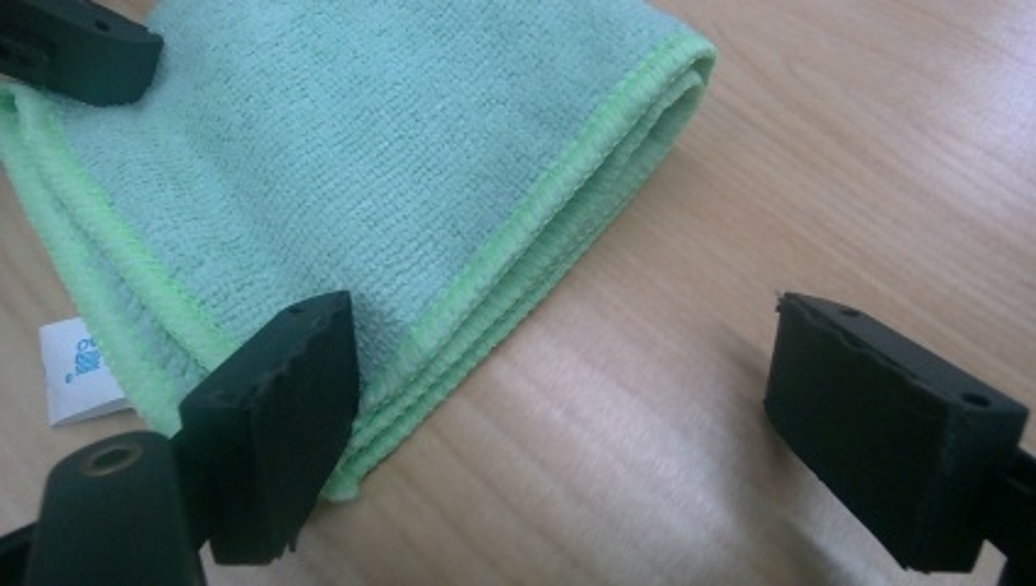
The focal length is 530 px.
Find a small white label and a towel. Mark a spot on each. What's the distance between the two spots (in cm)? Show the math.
Small white label: pixel (84, 394), depth ≈ 10.3 cm
Towel: pixel (394, 152), depth ≈ 9.8 cm
Gap in the image plane ≈ 7.7 cm
Depth gap = 10.3 - 9.8 = 0.5 cm
Straight-line distance = sqrt(gap in the image plane^2 + depth gap^2) = sqrt(7.7^2 + 0.5^2) = 7.7 cm
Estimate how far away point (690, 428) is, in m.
0.100
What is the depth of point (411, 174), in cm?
9.7
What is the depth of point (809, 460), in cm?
7.9
